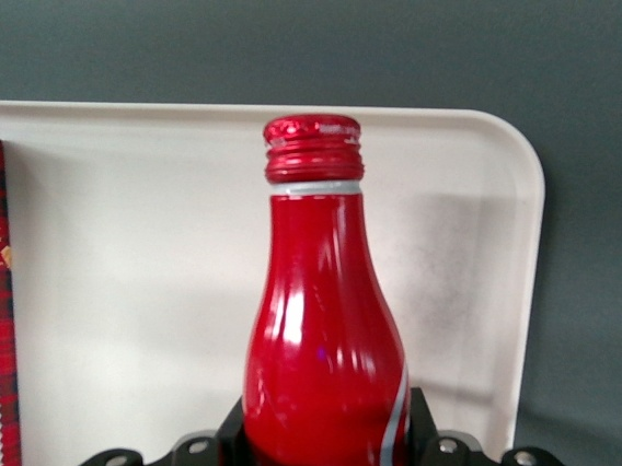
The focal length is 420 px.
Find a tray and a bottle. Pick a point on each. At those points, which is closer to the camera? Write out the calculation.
Tray: at (139, 199), depth: about 23.5 cm
Bottle: at (326, 376), depth: about 11.3 cm
Depths: 11.3 < 23.5
Answer: bottle
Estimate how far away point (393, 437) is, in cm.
12.1
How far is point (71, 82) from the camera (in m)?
0.253
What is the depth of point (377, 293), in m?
0.123
